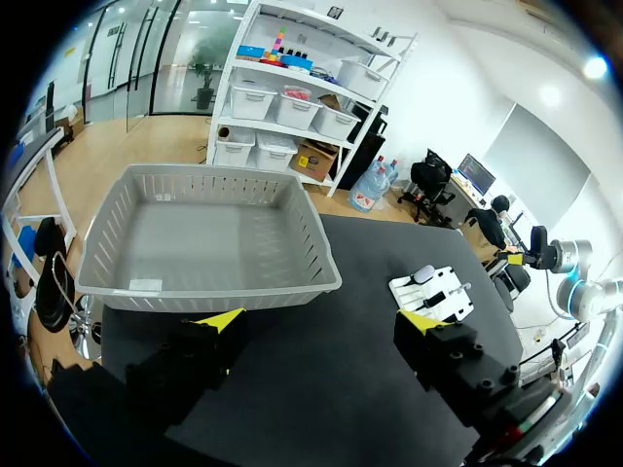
Along the viewing direction, how far away is the board at (448, 305), in cm? -> 41.8
what is distance of the basket at (209, 282) to the camera
Report lengths in cm. -> 26.0
Kindly provide the distance between the basket at (209, 282) and the board at (448, 305). Report lengths in cm. -> 51.1
which one closer to camera, the spot at (496, 259) or the spot at (252, 102)? -> spot at (252, 102)
i need the depth for the spot at (256, 110)
Report lengths in cm. -> 113.4
Is the spot at (402, 131) farther from the camera than the spot at (380, 229)? -> Yes
Check whether the spot at (240, 317) lies at a greater depth than the spot at (289, 290). -> No
